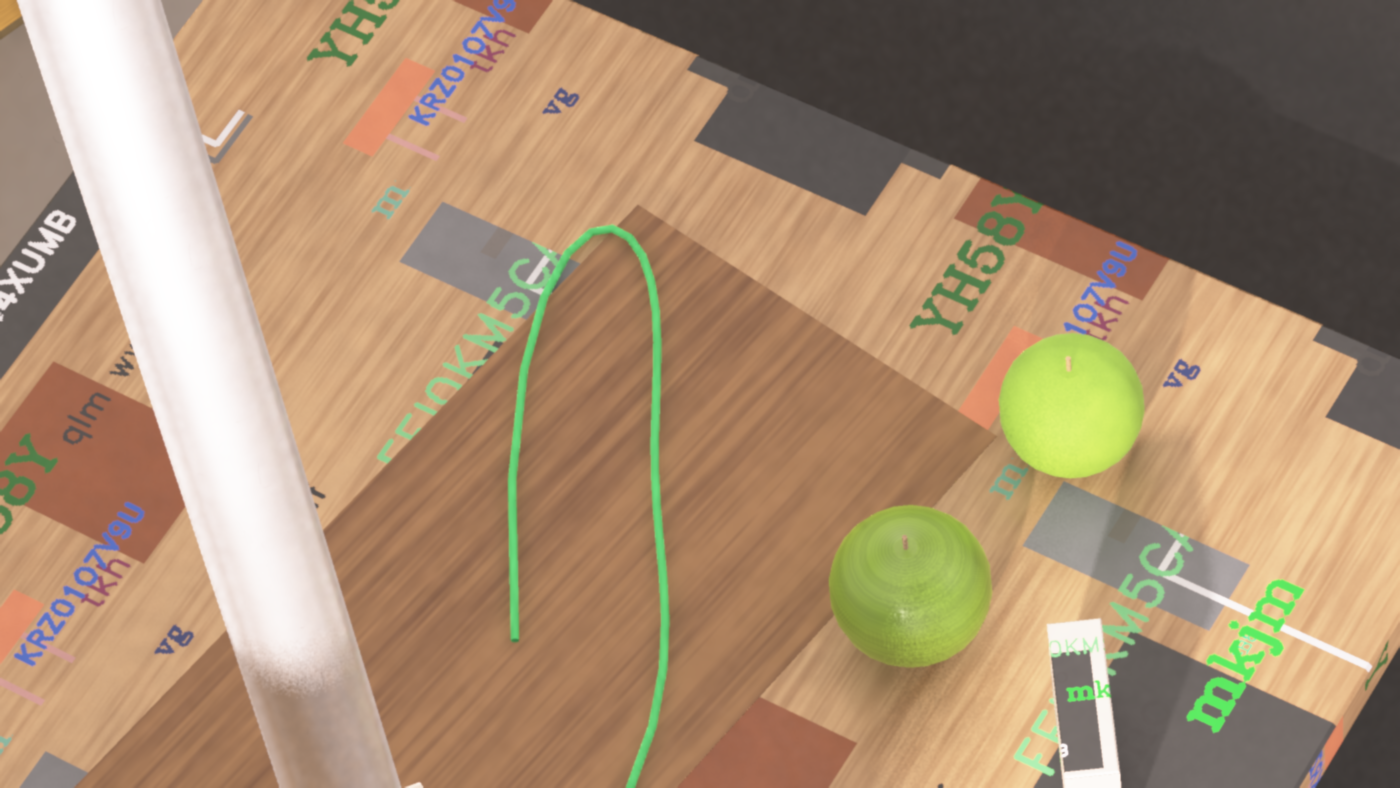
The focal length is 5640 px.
**What's the camera's distance to the box at (1083, 705)? Tell me briefly.**
Roughly 8.8 feet from the viewpoint.

**whats closer to the camera point (609, 226) or point (278, 608)
Answer in a sentence.**
I'd say point (278, 608).

**Say the depth of point (1060, 204). Answer in a sentence.**
The camera is 10.6 feet from point (1060, 204).

**For this image, determine the depth of point (357, 607). Answer in a sentence.**
It's about 9.3 feet away.

**how far apart point (439, 432) and the box at (1083, 705)
Tell me briefly.**
1.3 feet

**Report the depth value at point (439, 432). Tell me briefly.**
Around 9.5 feet.

**At what distance from the camera does point (945, 550) appear? Answer in a sentence.**
Its depth is about 9.0 feet.

